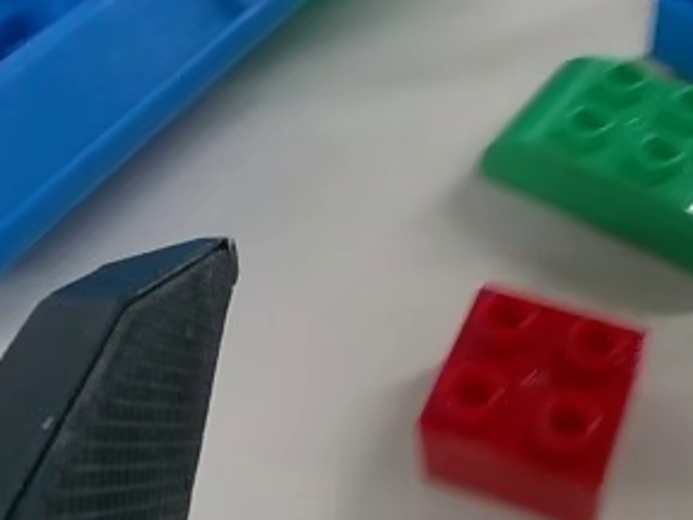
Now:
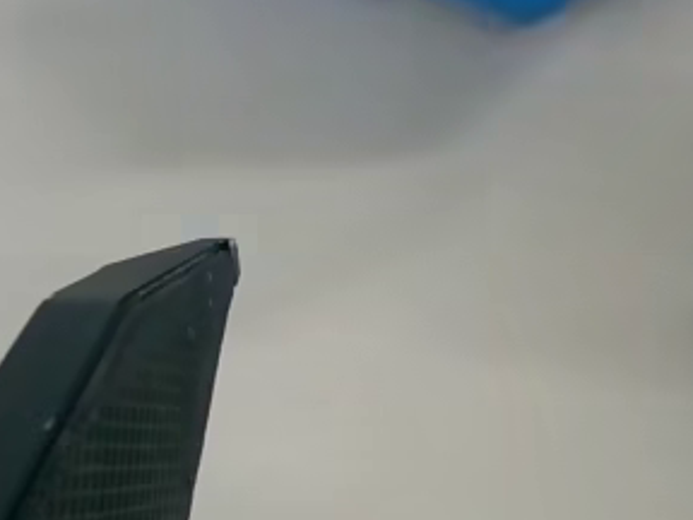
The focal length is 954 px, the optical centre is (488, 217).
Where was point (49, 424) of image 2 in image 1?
on the gripper
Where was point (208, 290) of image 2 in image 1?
on the gripper
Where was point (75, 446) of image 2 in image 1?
on the gripper
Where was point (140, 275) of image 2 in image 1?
on the gripper
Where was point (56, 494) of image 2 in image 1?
on the gripper
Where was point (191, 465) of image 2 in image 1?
on the gripper
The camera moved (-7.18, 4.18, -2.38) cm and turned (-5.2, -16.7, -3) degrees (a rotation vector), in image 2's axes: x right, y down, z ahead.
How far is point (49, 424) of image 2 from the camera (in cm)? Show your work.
In image 1: it moves with the camera, so can't triangulate
Estimated depth: about 6.3 cm
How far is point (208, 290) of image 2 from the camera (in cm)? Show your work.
In image 1: it moves with the camera, so can't triangulate
Estimated depth: about 9.3 cm
